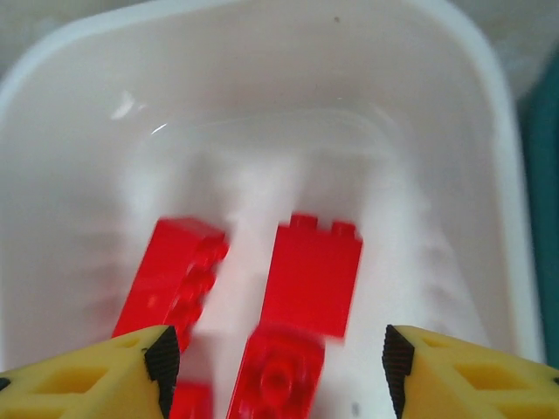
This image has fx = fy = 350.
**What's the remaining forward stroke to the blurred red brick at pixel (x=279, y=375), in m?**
Roughly 0.025 m.

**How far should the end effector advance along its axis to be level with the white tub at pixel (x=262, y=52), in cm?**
Roughly 6.2 cm.

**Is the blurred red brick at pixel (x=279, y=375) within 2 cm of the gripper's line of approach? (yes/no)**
No.

